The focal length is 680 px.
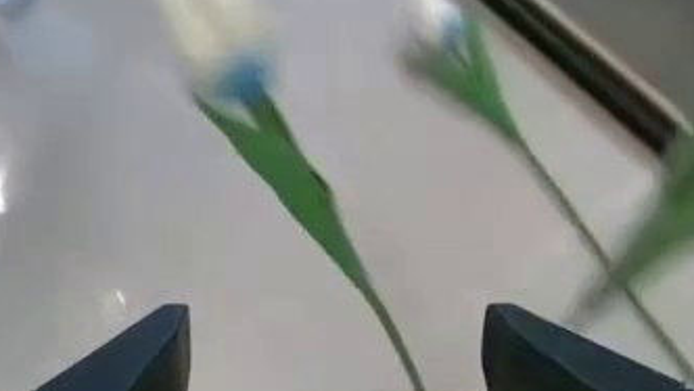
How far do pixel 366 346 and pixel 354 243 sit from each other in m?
0.074

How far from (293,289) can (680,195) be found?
0.939 feet

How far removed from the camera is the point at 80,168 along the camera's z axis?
1.678 feet

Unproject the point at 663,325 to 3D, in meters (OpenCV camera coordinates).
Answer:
(0.205, 0.085, 0.453)

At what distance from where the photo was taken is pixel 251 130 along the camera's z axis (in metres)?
0.226

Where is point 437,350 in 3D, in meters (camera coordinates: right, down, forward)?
(0.059, 0.102, 0.446)

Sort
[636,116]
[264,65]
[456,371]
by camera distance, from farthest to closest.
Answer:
[636,116] → [456,371] → [264,65]

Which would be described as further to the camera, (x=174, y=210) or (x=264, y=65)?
(x=174, y=210)

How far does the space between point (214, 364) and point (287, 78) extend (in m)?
0.236

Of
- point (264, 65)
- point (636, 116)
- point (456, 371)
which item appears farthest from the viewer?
point (636, 116)

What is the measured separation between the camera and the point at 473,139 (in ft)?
1.705

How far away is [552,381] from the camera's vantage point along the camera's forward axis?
0.085 metres

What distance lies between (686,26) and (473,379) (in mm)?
1471

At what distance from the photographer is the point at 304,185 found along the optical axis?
24.5 cm

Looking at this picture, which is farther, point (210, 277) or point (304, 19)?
point (304, 19)

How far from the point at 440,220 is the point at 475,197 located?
3.2 centimetres

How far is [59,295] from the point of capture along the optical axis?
18.26 inches

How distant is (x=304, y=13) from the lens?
0.578m

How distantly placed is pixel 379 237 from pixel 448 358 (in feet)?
0.317

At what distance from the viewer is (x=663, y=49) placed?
5.255 ft

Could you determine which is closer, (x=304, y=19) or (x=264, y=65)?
(x=264, y=65)

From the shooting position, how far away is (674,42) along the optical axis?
1611 mm

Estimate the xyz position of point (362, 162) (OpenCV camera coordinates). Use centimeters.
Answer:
(1.0, -2.5, 51.2)
